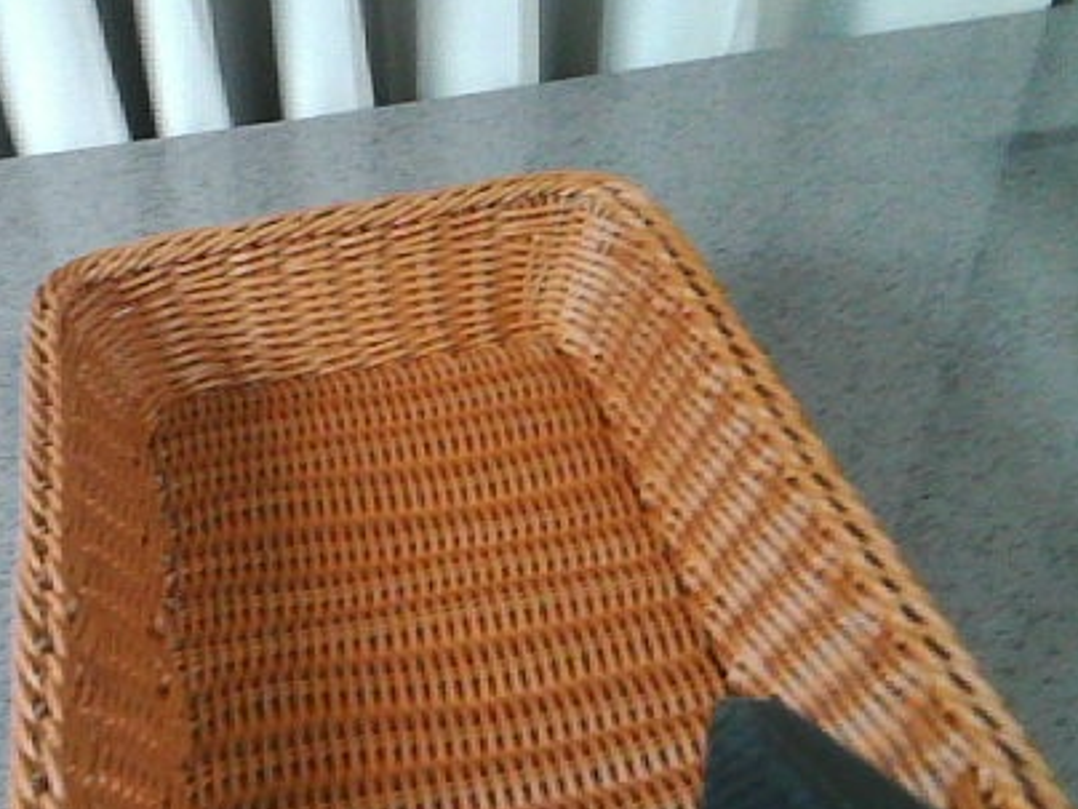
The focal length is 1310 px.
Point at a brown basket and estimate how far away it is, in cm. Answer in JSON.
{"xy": [422, 497], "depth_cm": 47.1}
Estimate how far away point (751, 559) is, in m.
0.405
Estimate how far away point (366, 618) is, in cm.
43.2
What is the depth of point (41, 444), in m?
0.424
